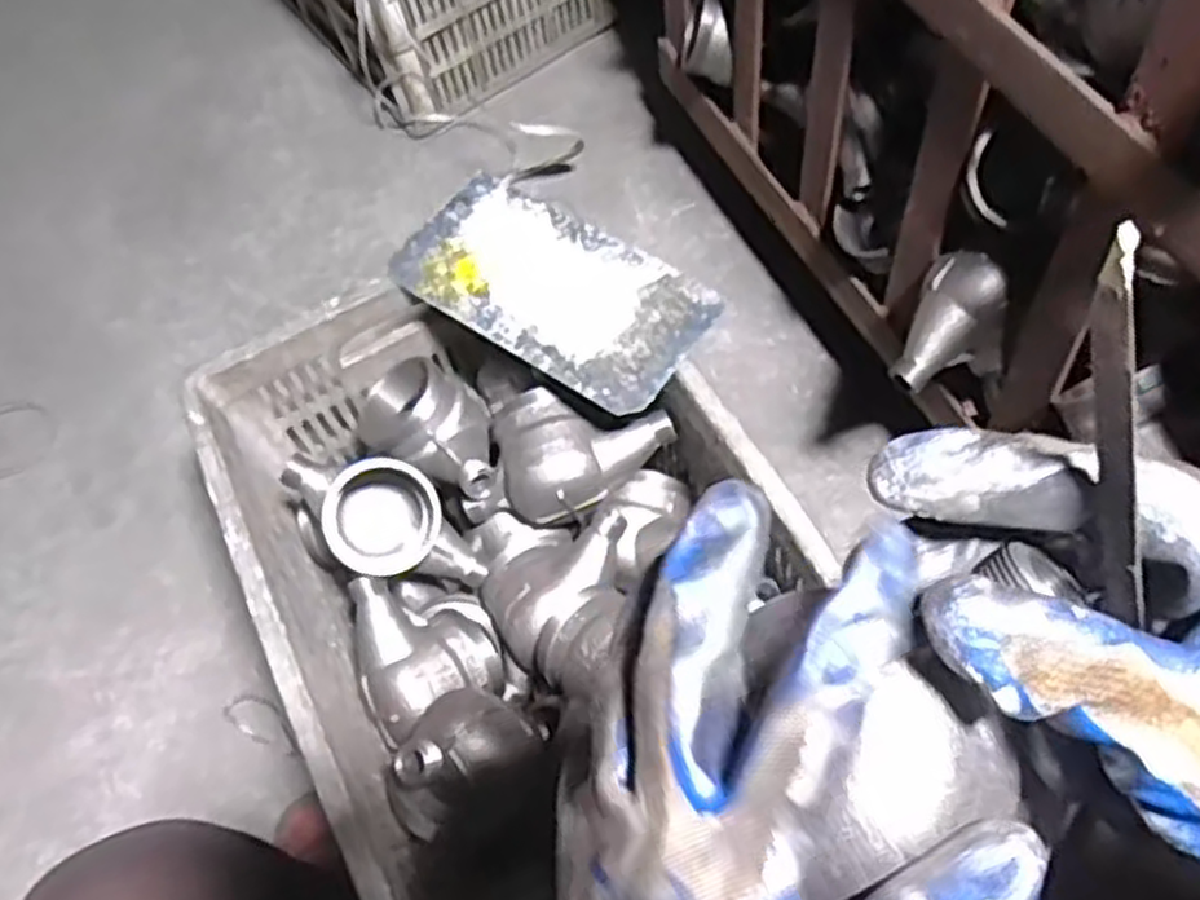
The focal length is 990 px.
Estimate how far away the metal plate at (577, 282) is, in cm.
73.0
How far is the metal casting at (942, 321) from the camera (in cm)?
70.9
